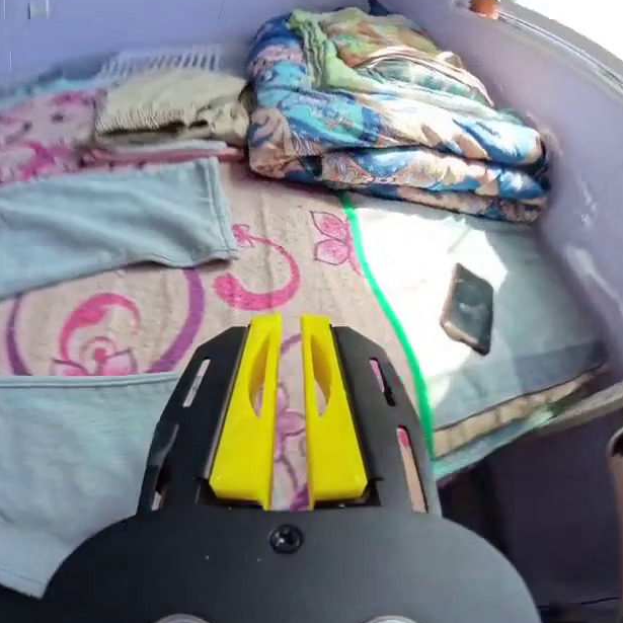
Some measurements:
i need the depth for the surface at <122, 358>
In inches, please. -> Approximately 10.5 in
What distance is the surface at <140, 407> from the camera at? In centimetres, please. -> Approximately 24.7 cm
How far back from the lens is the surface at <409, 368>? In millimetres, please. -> Approximately 345 mm
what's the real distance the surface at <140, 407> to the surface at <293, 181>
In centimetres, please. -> Approximately 43.5 cm
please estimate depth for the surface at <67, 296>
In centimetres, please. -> Approximately 27.9 cm
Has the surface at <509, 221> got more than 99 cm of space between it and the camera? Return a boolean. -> False
